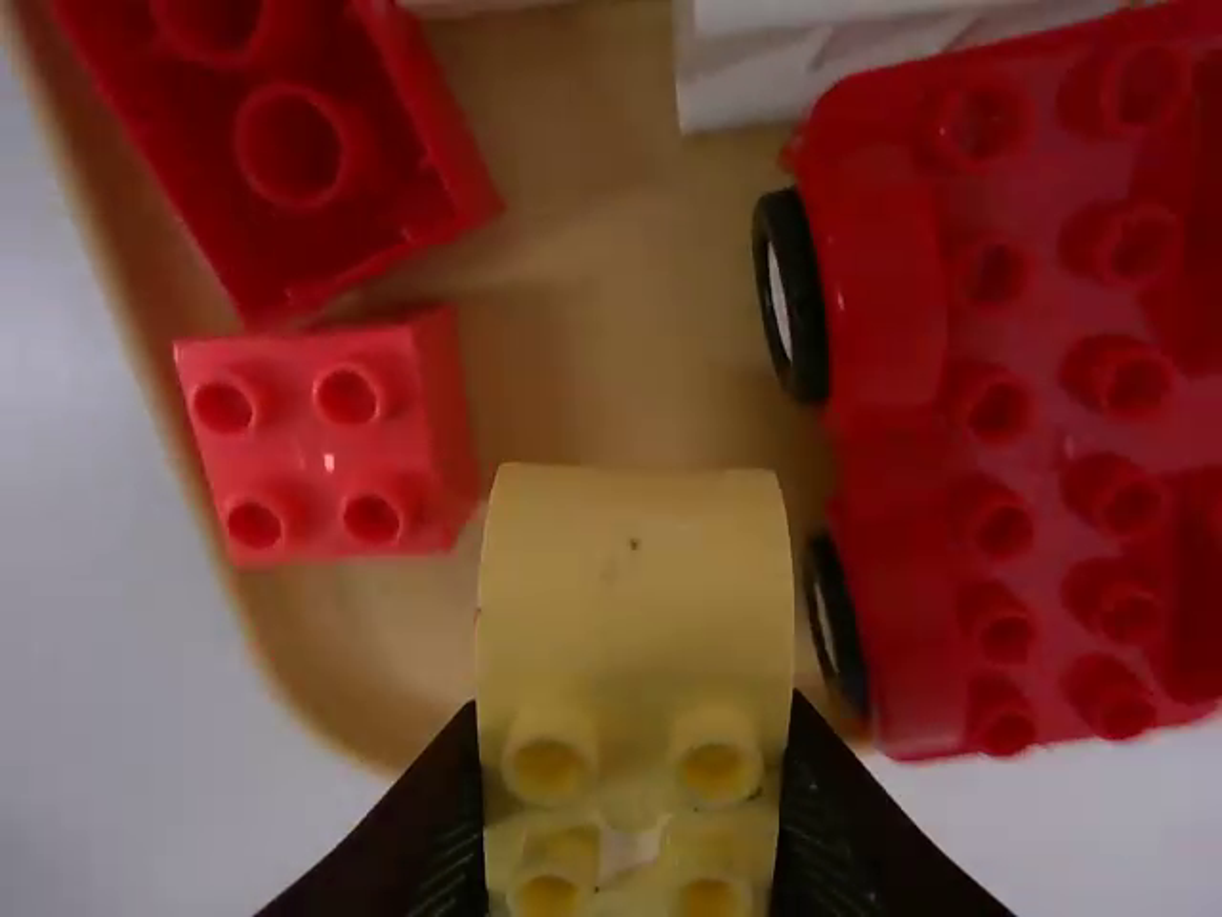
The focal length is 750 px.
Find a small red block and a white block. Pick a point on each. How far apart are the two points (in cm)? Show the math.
Small red block: pixel (316, 436), depth ≈ 9.8 cm
White block: pixel (879, 42), depth ≈ 8.3 cm
Offset across the image ≈ 8.2 cm
Depth offset = 9.8 - 8.3 = 1.5 cm
Total distance = √(offset across the image² + depth offset²) = √(8.2² + 1.5²) = 8.3 cm
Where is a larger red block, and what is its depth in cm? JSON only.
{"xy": [308, 155], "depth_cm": 8.9}
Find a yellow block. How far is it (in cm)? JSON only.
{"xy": [634, 619], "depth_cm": 7.3}
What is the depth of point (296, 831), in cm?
15.1
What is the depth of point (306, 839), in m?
0.151
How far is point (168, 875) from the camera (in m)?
0.156
